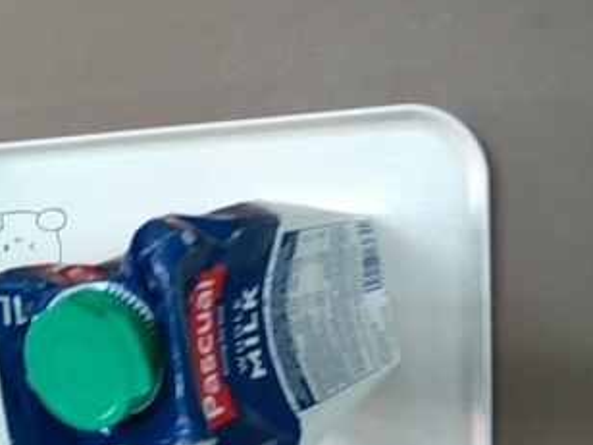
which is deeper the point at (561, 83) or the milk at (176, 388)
The point at (561, 83) is the more distant one.
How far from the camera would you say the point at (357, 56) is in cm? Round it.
About 35 cm from the camera.
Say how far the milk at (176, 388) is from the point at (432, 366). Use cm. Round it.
approx 20 cm
